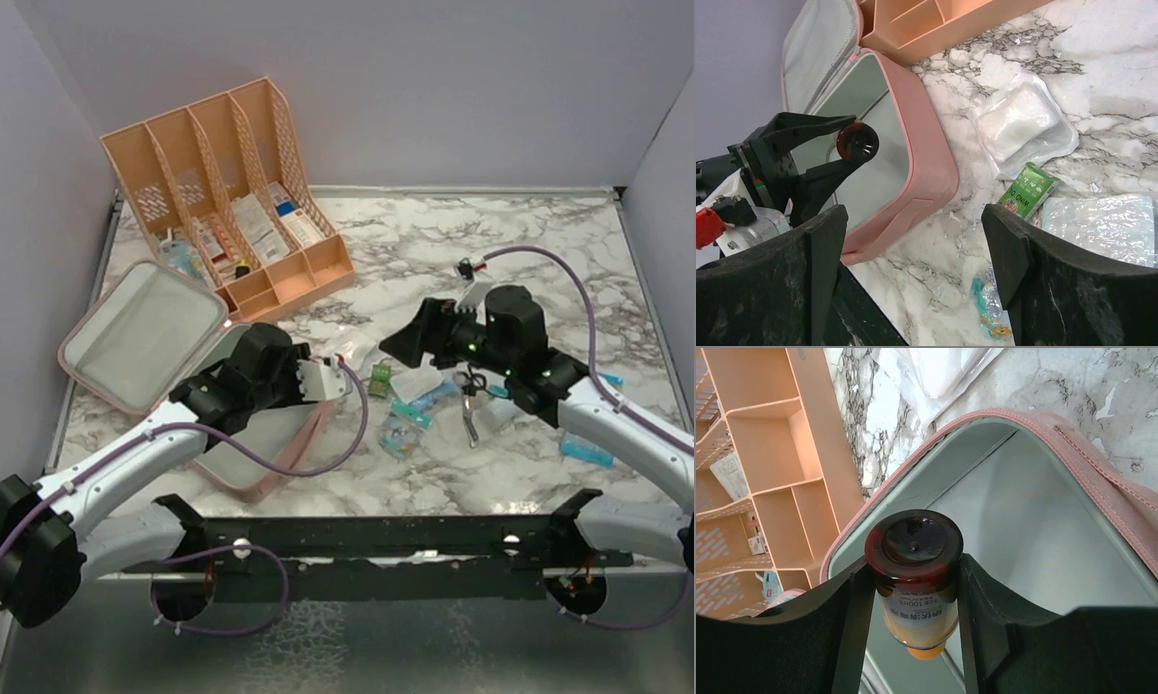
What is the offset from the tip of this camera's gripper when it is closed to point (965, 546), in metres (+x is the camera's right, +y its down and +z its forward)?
(0.039, 0.001, 0.102)

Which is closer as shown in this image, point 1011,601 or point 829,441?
point 1011,601

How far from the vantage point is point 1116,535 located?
0.11m

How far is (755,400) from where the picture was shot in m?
0.29

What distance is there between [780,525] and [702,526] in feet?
0.83

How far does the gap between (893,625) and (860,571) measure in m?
0.04

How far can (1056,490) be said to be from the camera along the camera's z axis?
19.5 centimetres

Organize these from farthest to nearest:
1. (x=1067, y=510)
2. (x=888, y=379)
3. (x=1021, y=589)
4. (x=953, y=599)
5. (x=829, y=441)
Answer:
(x=829, y=441) → (x=888, y=379) → (x=1021, y=589) → (x=1067, y=510) → (x=953, y=599)

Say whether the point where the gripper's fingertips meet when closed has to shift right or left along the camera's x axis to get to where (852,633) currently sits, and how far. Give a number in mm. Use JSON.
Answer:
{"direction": "left", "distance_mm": 20}

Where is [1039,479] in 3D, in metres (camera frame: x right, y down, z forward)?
(0.078, -0.033, 0.200)

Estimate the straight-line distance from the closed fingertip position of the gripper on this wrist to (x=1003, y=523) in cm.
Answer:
10.2

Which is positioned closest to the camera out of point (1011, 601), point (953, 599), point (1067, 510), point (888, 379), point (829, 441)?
point (1011, 601)

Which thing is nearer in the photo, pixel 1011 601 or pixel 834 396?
pixel 1011 601

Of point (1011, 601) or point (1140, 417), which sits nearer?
point (1011, 601)

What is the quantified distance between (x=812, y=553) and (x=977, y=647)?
0.24 metres

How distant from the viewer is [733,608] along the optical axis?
0.47 metres

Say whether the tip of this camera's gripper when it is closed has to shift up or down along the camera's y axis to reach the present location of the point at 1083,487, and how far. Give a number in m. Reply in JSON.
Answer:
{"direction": "up", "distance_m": 0.033}

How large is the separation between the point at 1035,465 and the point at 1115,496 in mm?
88

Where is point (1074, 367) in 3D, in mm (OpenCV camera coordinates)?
(89, -96, 171)

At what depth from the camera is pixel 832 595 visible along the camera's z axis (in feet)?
0.29

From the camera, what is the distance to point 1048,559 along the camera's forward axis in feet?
0.69

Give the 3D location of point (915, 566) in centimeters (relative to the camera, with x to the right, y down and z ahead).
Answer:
(-0.6, 1.7, 11.5)

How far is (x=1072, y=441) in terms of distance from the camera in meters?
0.13

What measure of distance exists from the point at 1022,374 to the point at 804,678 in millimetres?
206

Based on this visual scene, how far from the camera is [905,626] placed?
5.27 inches

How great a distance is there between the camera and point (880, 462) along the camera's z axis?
28.8 centimetres

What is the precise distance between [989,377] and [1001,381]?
1.0 centimetres
